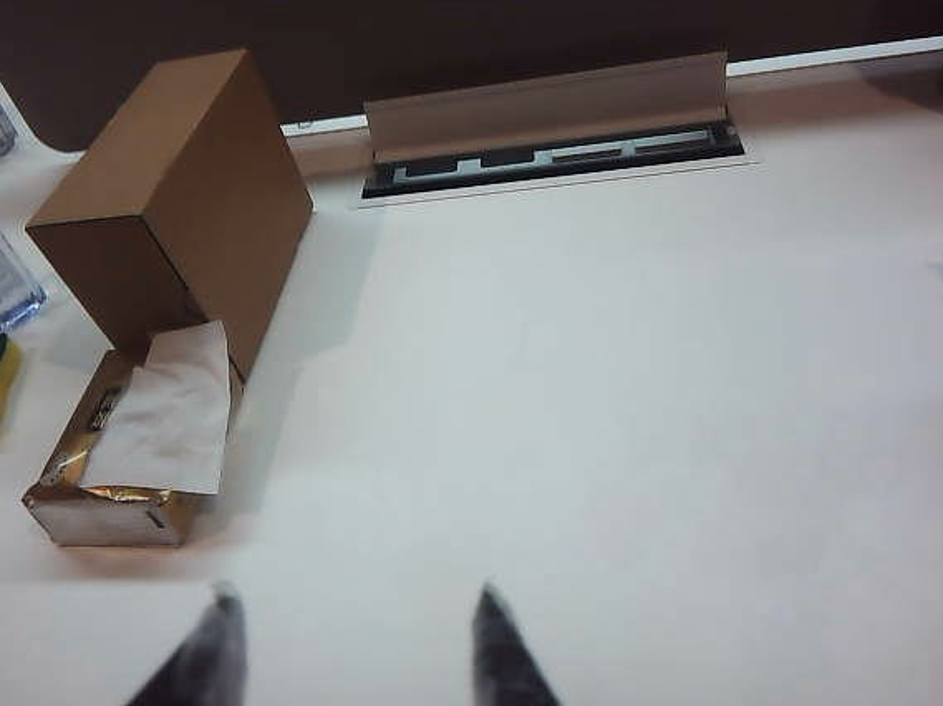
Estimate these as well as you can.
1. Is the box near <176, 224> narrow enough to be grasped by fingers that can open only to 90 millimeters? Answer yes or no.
no
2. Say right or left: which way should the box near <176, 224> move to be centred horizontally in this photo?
right
